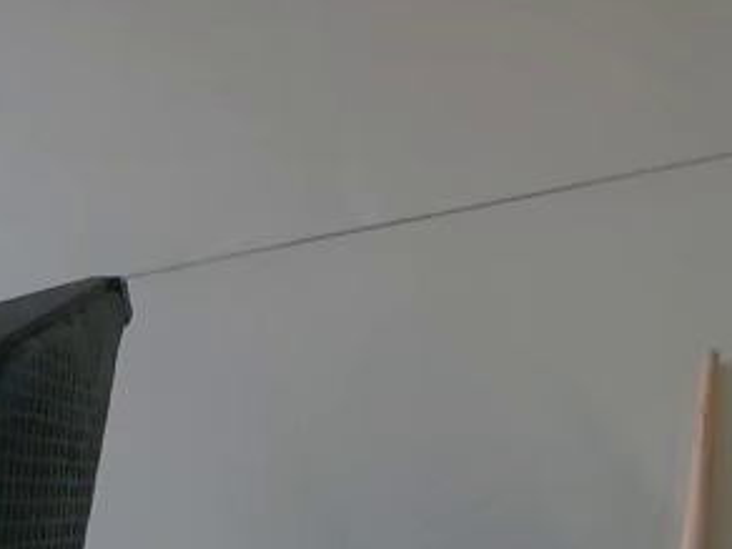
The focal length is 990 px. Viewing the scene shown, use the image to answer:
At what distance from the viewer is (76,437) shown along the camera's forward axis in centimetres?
8.9

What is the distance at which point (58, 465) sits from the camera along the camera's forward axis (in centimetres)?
8.4

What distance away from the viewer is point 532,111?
0.357m

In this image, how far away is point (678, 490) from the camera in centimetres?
24.8

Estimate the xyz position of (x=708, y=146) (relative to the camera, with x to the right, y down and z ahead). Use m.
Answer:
(0.117, -0.044, 0.336)

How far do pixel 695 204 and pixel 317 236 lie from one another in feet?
0.400

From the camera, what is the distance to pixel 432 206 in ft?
1.075

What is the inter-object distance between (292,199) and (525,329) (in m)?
0.095

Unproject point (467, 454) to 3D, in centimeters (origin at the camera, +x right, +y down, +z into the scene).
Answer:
(2.6, 4.7, 26.0)

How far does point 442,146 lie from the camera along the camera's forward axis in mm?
348

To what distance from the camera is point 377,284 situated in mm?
307

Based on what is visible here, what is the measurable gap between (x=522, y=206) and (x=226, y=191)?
0.100m

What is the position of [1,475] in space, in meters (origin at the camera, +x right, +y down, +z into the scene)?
(-0.026, 0.015, 0.072)

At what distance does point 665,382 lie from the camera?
27.1 centimetres

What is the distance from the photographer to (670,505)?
0.246 metres
